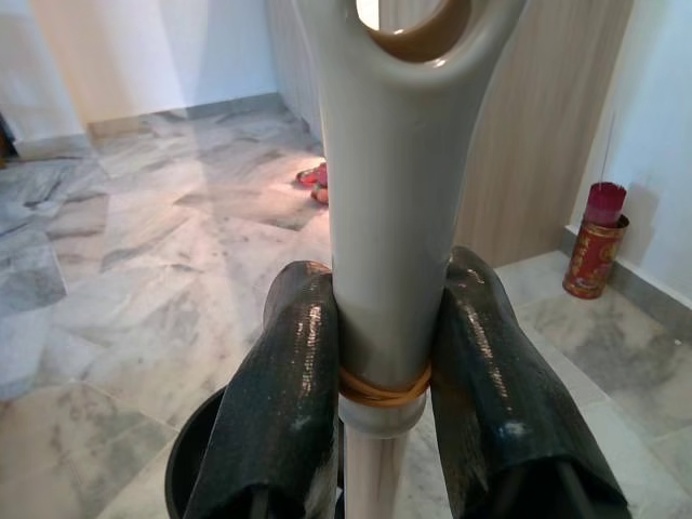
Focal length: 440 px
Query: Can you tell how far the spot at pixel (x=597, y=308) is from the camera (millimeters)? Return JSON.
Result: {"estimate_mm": 1219}
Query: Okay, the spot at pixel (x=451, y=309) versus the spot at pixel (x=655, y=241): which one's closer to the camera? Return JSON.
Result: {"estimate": "spot at pixel (x=451, y=309)"}
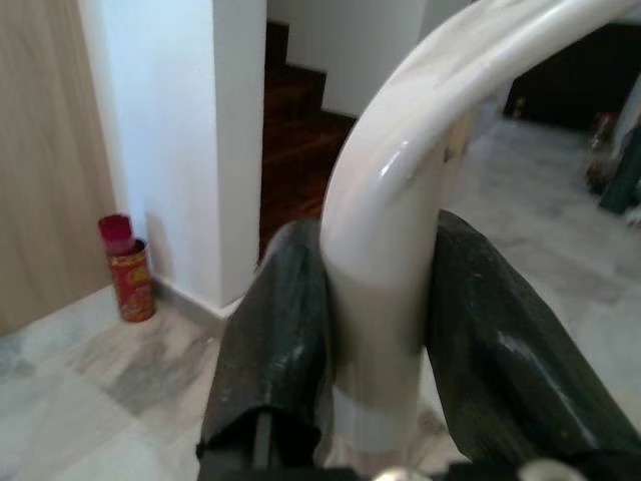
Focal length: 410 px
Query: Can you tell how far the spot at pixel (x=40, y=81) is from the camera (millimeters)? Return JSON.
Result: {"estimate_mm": 924}
